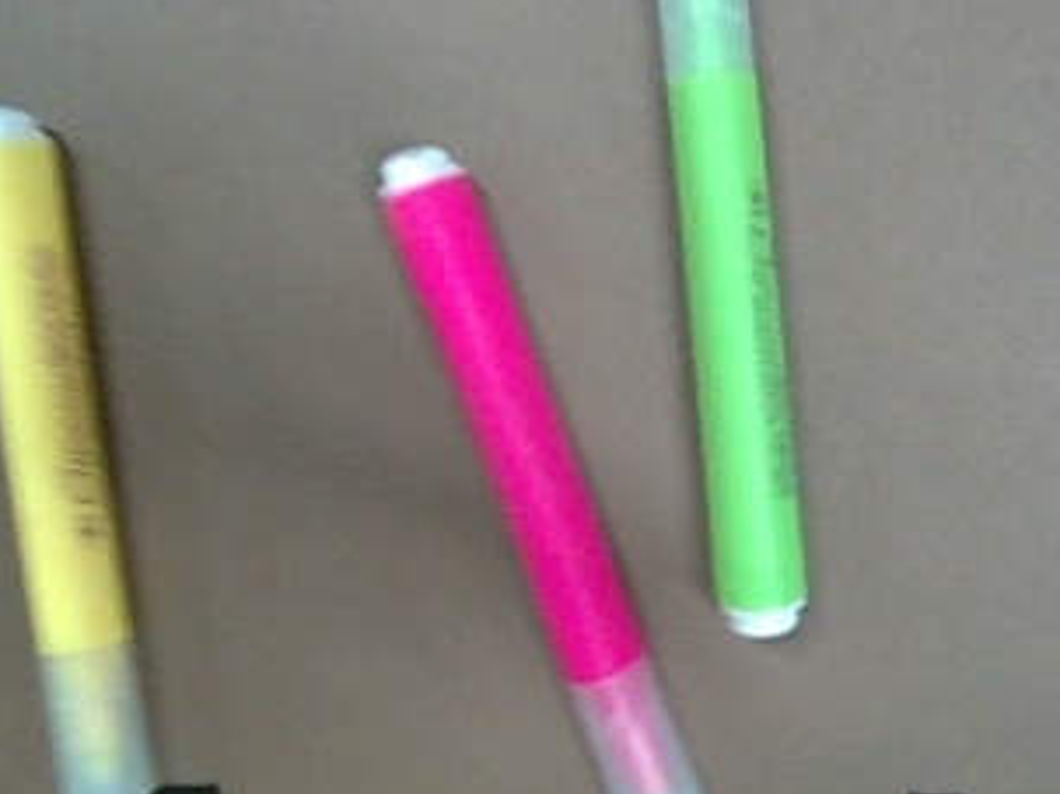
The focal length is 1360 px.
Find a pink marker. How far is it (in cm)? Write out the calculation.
Position in the image: (530, 452)
Opposite edges: (510, 517), (588, 487)
Apparent size = √((588 − 510)² + (517 − 487)²) = 84 px
Actual size ≈ 1.5 cm
Depth = focal length × actual size / apparent size = 1360 × 1.5 / 84 = 24.3 cm
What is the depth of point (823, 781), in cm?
24.4
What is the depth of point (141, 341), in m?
0.245
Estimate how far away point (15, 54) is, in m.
0.241
